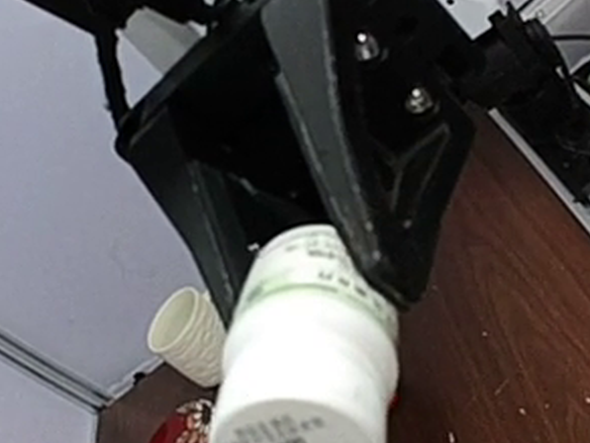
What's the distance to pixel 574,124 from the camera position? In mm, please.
Measured from the camera, pixel 574,124 is 591 millimeters away.

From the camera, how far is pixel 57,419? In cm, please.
In this image, the depth of pixel 57,419 is roughly 95.9 centimeters.

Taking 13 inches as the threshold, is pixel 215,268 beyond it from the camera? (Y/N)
N

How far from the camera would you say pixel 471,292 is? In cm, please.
Along the camera's viewing axis, pixel 471,292 is 59.8 centimeters out.

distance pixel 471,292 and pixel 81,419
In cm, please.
Pixel 471,292 and pixel 81,419 sit about 67.6 centimeters from each other.

